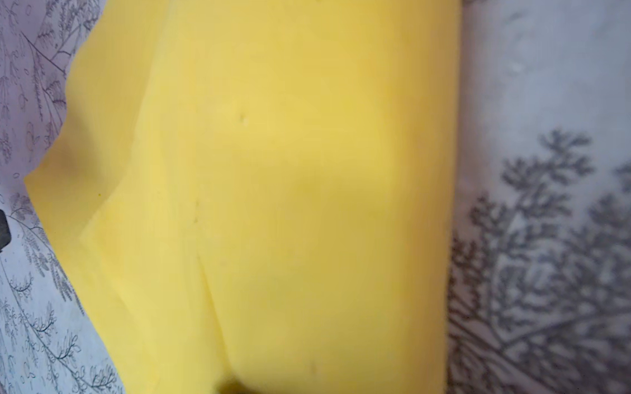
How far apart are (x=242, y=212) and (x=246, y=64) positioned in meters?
0.027

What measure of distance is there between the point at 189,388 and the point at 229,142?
6.6cm

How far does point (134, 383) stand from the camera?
0.119m

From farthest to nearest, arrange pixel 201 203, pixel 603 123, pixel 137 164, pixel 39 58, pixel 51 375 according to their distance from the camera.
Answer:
1. pixel 51 375
2. pixel 39 58
3. pixel 137 164
4. pixel 201 203
5. pixel 603 123

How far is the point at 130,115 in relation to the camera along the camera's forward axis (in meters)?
0.106

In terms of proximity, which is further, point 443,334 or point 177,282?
point 177,282

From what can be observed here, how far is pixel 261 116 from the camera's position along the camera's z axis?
0.227 feet

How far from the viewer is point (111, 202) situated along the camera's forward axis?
0.375ft

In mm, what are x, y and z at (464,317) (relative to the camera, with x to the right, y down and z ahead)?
(24, 19, 70)

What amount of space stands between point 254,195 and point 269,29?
0.091ft

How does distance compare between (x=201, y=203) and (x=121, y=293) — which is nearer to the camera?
(x=201, y=203)

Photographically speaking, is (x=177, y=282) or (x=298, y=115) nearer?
(x=298, y=115)

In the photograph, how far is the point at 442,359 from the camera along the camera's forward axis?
0.219 feet

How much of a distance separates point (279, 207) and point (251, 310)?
0.073ft

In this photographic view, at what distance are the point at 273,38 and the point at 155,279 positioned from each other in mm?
70

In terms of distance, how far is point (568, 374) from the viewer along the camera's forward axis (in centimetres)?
6.4

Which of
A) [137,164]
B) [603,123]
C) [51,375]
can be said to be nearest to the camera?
[603,123]

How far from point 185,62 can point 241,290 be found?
1.86 inches

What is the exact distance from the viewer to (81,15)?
0.127 meters

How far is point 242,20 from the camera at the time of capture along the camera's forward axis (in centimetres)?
6.9

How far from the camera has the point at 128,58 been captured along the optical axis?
10.4cm

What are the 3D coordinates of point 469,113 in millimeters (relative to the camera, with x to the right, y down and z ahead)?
(23, -12, 67)

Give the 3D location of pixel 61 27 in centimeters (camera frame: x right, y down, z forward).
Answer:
(-10.4, -6.6, 13.7)
